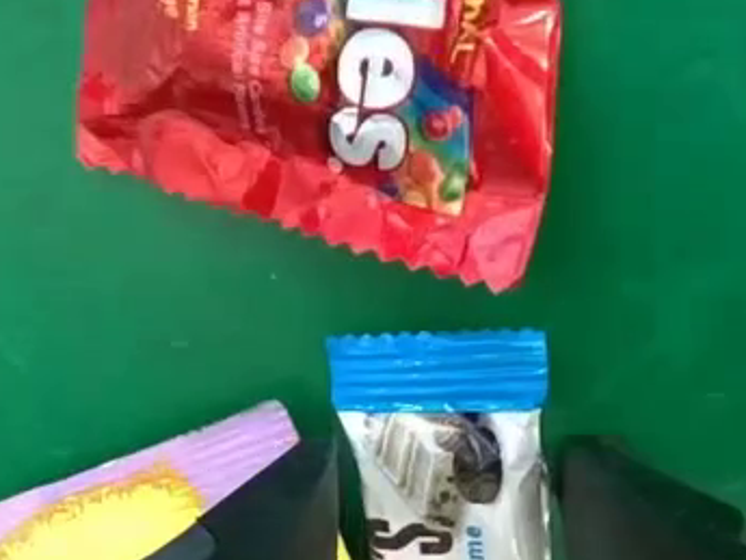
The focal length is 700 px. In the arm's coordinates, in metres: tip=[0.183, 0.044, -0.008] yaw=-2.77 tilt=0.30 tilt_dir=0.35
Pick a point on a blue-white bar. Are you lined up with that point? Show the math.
Blue-white bar: pixel (442, 515)
Where the gripper would land: (456, 458)
Offset right in the picture ≈ 0.000 m
Offset up in the picture ≈ -0.003 m
Picture right, in the arm's axes = (cos(yaw), sin(yaw)) = (cos(-2.77), sin(-2.77)) = (-0.932, -0.363)
Picture up, in the arm's axes = (-sin(yaw), cos(yaw)) = (0.363, -0.932)
Move = offset right · picture right + offset up · picture up = 0.000 · (-0.932, -0.363) + (-0.003) · (0.363, -0.932) = (-0.001, 0.003) m
Goal = tip + move = (0.183, 0.044) + (-0.001, 0.003) = (0.182, 0.047) m
Distance to move = √((-0.001)² + 0.003²) = 0.003 m
Lined up (within 0.02 m)? 0.003 < 0.02, so yes
